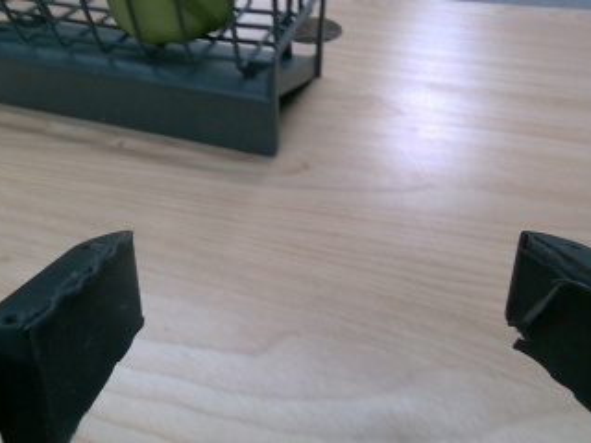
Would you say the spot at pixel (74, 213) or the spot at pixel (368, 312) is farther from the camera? The spot at pixel (74, 213)
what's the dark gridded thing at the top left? a wire basket or rack
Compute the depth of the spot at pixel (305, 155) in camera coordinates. 22.7 centimetres
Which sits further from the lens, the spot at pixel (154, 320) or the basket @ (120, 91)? The basket @ (120, 91)
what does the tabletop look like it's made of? It looks like light wood or a wood-grain laminate.
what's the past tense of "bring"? brought
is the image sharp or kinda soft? It's fairly soft and blurry, especially toward the back.
